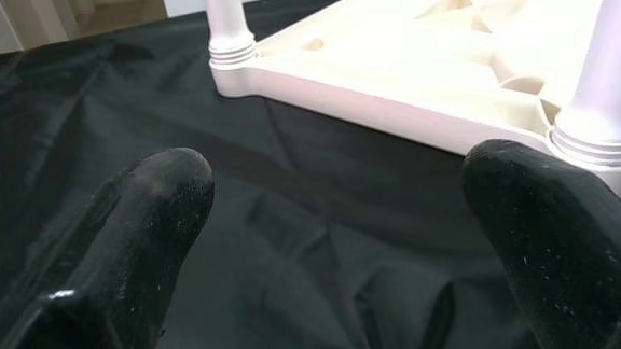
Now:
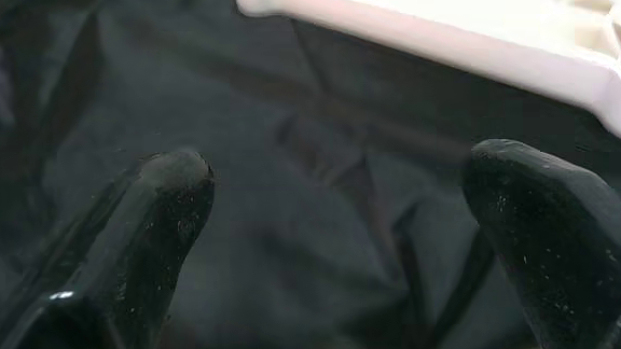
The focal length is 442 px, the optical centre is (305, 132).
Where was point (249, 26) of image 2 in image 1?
[227, 108]
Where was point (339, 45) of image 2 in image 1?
[308, 125]
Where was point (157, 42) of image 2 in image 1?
[140, 126]
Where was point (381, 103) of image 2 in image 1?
[345, 180]
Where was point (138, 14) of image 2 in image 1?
[123, 99]
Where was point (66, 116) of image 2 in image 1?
[50, 199]
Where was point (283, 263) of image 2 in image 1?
[253, 336]
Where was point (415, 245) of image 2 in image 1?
[376, 313]
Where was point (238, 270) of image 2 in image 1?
[211, 346]
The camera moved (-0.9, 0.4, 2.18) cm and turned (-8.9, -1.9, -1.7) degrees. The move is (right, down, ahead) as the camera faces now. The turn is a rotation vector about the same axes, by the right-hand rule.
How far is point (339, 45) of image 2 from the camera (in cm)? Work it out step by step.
Same point in image 1: (308, 125)
Lens distortion: small
Corrected for the turn = (308, 125) rotated by (8.9, 1.9, 1.7) degrees = (324, 56)
Parallax in x = 324 - 339 = -15 px
Pixels from centre = 324 - 305 = 19 px
Depth = (focal length × move right - pixels from centre × move ahead) / parallax = (442 × (-0.9) - 19 × 2.18) / (-15) = (-397.8 - 41.42) / (-15) = -439.22 / (-15) = 29.3 cm
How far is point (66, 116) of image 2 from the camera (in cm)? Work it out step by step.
Same point in image 1: (50, 199)
Lens distortion: small
Corrected for the turn = (50, 199) rotated by (8.9, 1.9, 1.7) degrees = (71, 122)
Parallax in y = 122 - 116 = 6 px, too small to triangulate
Depth by eye ≈ 26.8 cm
